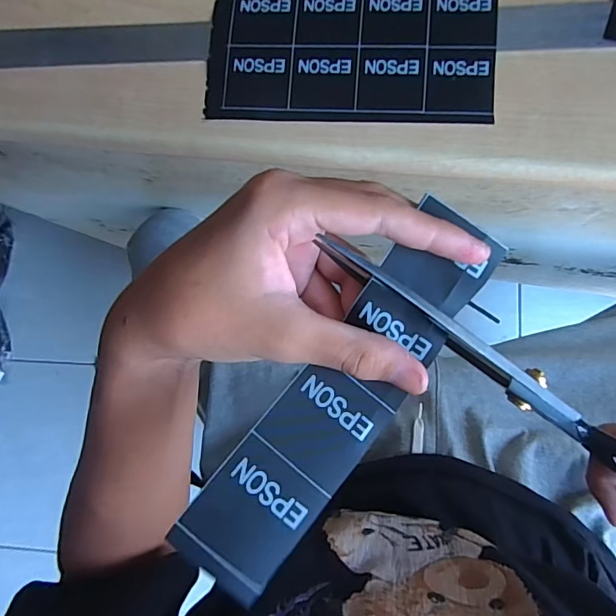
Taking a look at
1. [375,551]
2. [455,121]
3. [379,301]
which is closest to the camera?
[379,301]

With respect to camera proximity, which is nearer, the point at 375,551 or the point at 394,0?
the point at 394,0

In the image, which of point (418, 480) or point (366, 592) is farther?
point (418, 480)

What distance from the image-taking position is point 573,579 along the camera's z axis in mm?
292

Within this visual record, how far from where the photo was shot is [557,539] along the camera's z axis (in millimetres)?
355

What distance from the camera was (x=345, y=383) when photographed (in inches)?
7.49

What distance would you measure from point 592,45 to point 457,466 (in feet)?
1.033

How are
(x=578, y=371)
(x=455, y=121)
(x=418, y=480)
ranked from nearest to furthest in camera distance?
(x=455, y=121), (x=418, y=480), (x=578, y=371)

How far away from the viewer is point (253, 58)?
28.2 cm

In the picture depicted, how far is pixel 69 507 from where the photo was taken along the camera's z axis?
0.918 feet

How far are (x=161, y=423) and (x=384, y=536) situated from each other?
17.8 centimetres

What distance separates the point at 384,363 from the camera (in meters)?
0.179

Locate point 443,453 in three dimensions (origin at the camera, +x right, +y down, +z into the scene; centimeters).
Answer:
(11.9, 12.3, 39.5)

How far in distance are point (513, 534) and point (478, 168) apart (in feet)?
0.902

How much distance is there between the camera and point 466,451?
40.2cm

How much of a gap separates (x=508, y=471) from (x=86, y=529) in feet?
1.045

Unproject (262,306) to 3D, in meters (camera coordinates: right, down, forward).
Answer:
(-0.016, -0.001, 0.176)

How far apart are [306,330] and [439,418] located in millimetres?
291

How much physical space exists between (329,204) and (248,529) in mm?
121

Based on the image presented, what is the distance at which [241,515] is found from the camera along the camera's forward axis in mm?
177

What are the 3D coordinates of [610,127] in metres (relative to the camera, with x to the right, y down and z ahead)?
(0.169, -0.100, 0.242)

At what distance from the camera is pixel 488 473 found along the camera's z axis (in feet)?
1.265

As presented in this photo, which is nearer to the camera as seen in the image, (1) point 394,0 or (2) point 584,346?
(1) point 394,0
